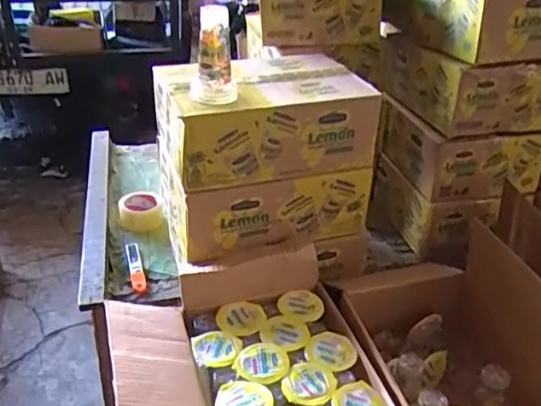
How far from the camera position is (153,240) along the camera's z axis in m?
1.16

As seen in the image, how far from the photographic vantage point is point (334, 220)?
95.7cm

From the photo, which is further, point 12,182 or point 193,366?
point 12,182

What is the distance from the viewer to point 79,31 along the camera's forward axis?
6.988 feet

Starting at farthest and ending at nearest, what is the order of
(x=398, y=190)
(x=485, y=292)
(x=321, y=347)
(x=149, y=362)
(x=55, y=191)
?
(x=55, y=191) > (x=398, y=190) > (x=485, y=292) > (x=321, y=347) > (x=149, y=362)

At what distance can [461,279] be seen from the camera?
0.97m

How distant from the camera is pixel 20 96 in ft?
8.52

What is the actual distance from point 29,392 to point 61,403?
0.378ft

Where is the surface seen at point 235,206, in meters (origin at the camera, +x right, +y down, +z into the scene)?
(-0.055, 0.006, 0.875)

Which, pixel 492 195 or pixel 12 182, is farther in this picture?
pixel 12 182

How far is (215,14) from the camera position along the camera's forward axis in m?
0.81

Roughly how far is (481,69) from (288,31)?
0.39 m

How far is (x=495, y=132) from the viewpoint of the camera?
103.2 cm

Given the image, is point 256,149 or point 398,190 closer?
point 256,149

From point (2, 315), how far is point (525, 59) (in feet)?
5.87

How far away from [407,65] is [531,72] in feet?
0.96

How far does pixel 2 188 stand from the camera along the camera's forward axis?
242.8cm

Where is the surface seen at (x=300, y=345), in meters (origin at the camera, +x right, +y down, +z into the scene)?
(0.044, 0.209, 0.809)

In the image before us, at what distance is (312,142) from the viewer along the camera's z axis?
2.876 ft

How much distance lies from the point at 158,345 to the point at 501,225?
68.7cm

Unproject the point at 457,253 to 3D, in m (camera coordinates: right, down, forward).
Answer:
(0.387, 0.105, 1.141)

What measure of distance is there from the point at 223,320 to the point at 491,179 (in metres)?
0.60

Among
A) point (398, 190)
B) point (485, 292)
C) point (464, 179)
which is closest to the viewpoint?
point (485, 292)
